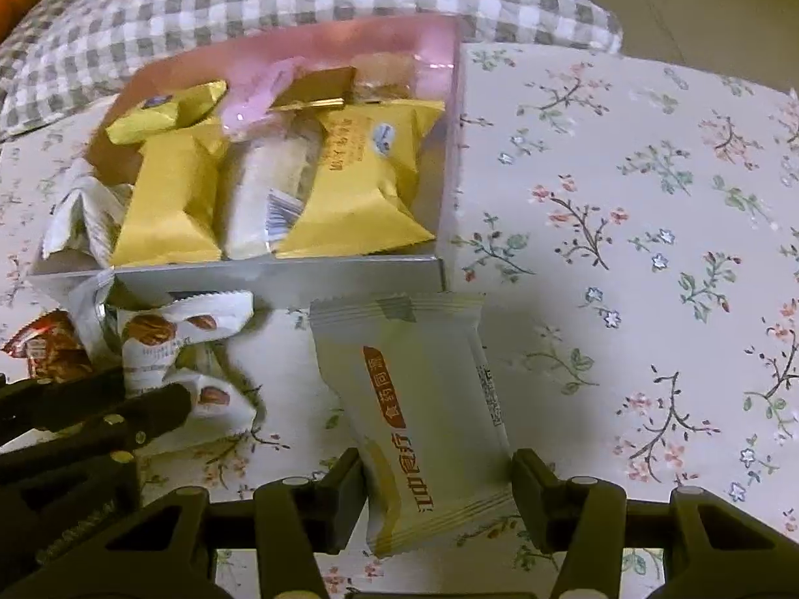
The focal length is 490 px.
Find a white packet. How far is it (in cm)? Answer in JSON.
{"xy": [405, 362], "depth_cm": 14.2}
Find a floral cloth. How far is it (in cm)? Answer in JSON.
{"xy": [691, 313], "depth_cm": 22.7}
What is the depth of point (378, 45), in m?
0.285
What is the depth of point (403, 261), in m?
0.190
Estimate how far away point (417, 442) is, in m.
0.136
